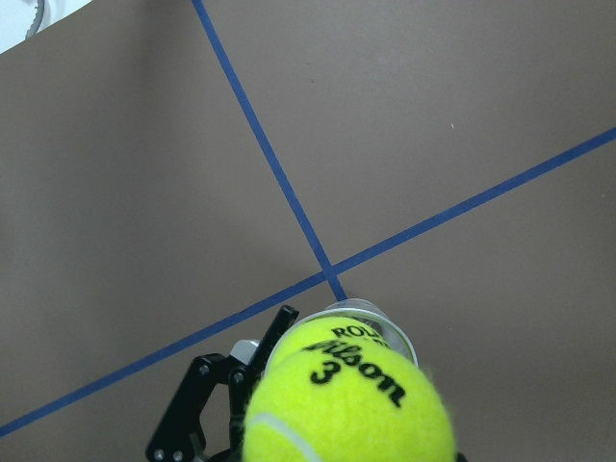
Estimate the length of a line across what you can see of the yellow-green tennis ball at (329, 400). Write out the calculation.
True size: about 5.7 cm
Edges: (250, 400), (440, 400)
Size in the image = 440 - 250 = 190 px
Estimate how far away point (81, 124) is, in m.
0.49
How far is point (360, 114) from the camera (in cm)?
45.1
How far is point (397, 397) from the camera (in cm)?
11.9
